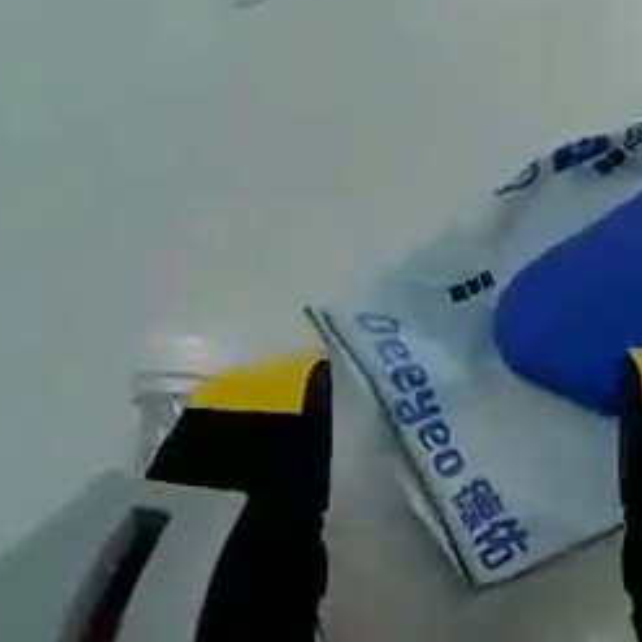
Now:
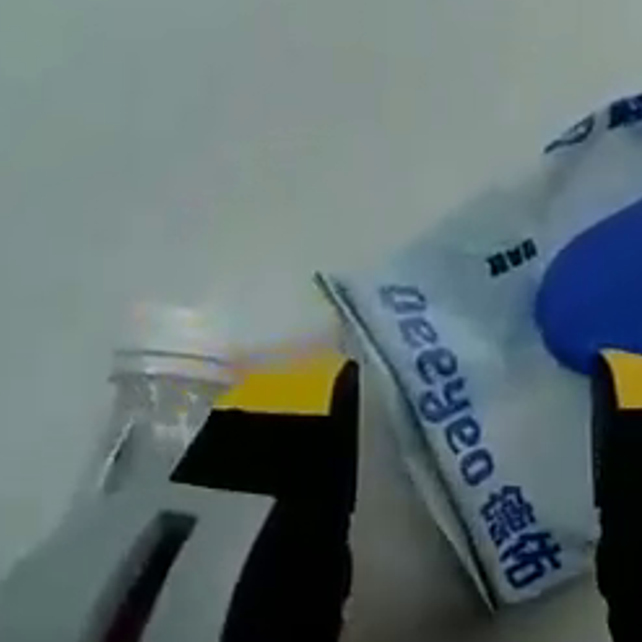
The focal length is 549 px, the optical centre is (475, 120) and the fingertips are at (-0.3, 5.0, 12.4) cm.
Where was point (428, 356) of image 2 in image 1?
[402, 370]
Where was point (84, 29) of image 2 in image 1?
[78, 101]
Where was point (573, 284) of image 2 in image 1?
[526, 307]
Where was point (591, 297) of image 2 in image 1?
[544, 317]
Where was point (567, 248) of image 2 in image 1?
[519, 275]
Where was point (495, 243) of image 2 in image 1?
[455, 275]
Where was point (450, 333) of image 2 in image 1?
[421, 351]
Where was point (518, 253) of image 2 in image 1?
[476, 283]
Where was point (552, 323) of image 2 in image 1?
[508, 340]
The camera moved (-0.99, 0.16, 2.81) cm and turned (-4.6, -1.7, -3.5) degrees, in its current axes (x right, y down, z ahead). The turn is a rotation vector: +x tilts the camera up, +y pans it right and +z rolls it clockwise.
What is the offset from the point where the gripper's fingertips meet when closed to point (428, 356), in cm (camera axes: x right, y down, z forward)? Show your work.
In image 1: (402, 370)
Lens distortion: too large to triangulate
Depth ≈ 12.7 cm
Right of the camera ≈ -1.2 cm
Down from the camera ≈ 5.9 cm
Offset = (right, down, depth) − fingertips = (-1.2, 5.9, 12.7) − (-0.3, 5.0, 12.4) = (-0.9, 0.9, 0.3) cm
Is that point where the fingertips would close? yes
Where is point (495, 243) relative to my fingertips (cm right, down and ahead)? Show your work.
In image 1: (455, 275)
Lens distortion: small
With the camera's turn undone = (455, 275) rotated by (4.6, 1.7, 3.5) degrees = (464, 227)
Parallax in x = 464 − 495 = -31 px
Pixels from centre = 464 − 475 = -11 px
Depth = (focal length × move right − pixels from centre × move ahead) / parallax = (549 × (-0.99) − (-11) × 2.81) / (-31) = (-543.51 − (-30.91)) / (-31) = -512.6 / (-31) = 16.5 cm
Right of the camera = (x − centre x) × depth / focal length = (495 − 475) × 16.5 / 549 = 0.6 cm
Down from the camera = (y − centre y) × depth / focal length = (243 − 120) × 16.5 / 549 = 3.7 cm
Offset = (right, down, depth) − fingertips = (0.6, 3.7, 16.5) − (-0.3, 5.0, 12.4) = (0.9, -1.3, 4.1) cm
Is that point where the fingertips would close? no
